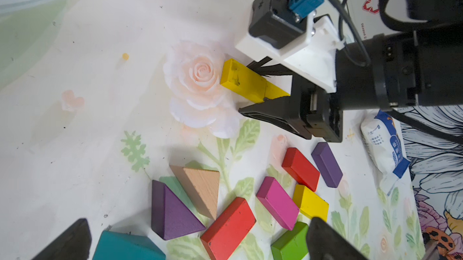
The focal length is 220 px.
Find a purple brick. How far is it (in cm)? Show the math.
Pixel: (327, 164)
Edges: (317, 144), (337, 186)
Size in pixels = sqrt((337 - 317)**2 + (186 - 144)**2) = 47 px
Actual size ~ 6.9 cm
Depth = focal length * actual size / size in pixels = 220 * 6.9 / 47 = 32.3 cm
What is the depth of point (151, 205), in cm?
20.4
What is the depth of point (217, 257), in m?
0.22
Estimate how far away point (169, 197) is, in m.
0.18
